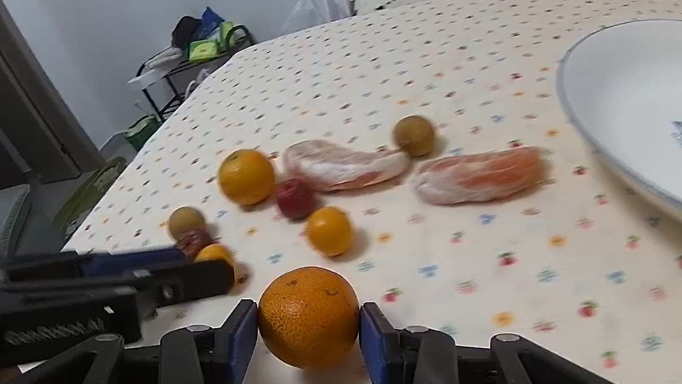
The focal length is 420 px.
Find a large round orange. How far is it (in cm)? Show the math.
Pixel: (308, 317)
Opposite edges: (308, 266), (308, 369)
Size in the image = 369 − 266 = 103 px
Physical size ≈ 3.4 cm
Depth = focal length × physical size ÷ size in the image = 420 × 3.4 ÷ 103 = 13.9 cm
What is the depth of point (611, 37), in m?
0.211
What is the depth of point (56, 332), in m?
0.112
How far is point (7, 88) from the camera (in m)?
2.252
